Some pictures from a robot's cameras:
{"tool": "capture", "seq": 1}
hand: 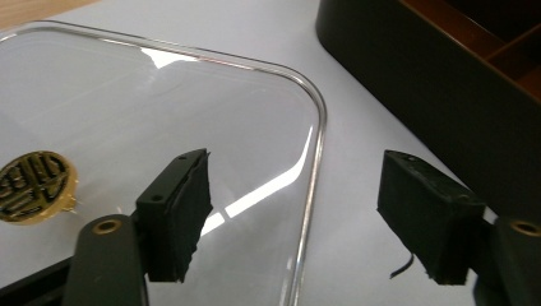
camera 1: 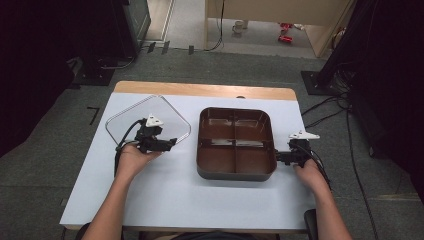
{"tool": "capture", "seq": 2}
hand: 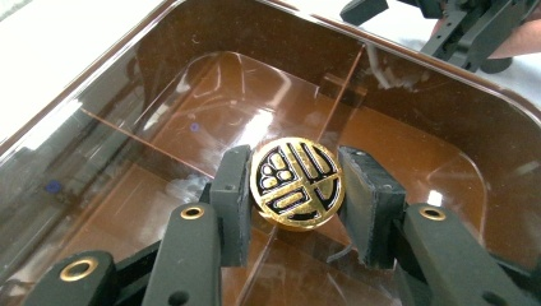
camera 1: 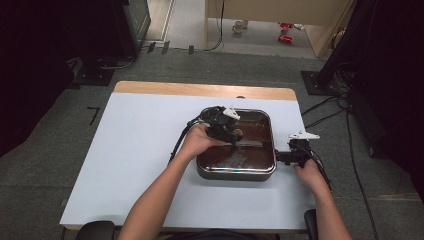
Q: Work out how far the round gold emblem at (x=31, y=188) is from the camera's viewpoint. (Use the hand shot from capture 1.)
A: approx. 4.6 inches
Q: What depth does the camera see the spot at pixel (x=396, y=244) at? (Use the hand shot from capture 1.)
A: approx. 5.8 inches
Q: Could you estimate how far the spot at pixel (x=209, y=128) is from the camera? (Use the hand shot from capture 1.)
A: approx. 6.9 inches
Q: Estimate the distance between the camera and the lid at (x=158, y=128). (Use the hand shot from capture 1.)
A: approx. 6.9 inches
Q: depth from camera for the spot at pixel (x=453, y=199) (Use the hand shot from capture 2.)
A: approx. 7.4 inches
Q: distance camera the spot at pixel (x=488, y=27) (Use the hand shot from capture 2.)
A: approx. 6.7 inches
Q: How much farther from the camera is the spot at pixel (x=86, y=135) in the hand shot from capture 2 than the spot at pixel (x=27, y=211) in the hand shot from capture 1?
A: 1.7 inches
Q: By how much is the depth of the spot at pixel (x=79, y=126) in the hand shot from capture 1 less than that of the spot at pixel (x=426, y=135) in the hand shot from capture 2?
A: 1.5 inches
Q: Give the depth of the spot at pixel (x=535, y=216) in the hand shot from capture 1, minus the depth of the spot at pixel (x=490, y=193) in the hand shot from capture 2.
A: -2.0 inches
